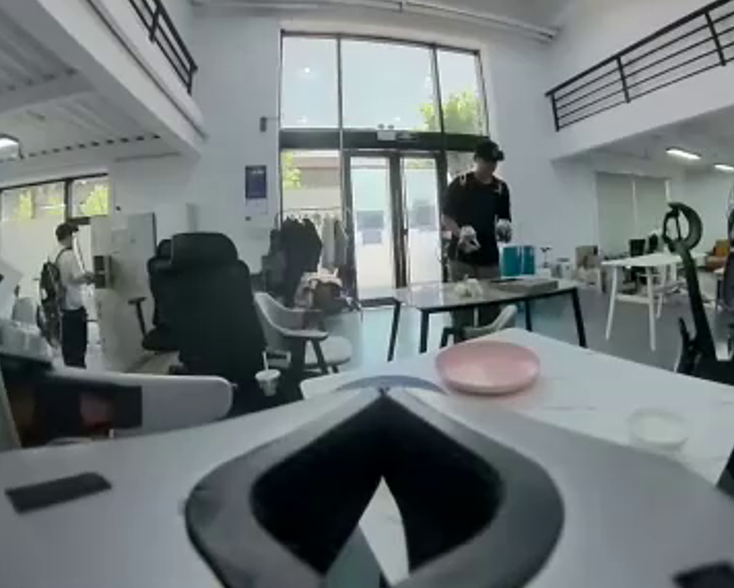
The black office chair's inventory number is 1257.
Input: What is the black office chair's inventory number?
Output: It is 1257.
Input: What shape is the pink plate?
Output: The pink plate is round.
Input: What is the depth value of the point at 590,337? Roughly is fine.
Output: 262cm
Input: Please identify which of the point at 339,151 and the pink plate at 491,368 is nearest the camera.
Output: the pink plate at 491,368
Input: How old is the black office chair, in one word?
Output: Unknown
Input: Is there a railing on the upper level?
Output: Yes, there is.
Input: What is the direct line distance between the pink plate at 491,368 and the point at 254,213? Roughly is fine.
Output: 380cm
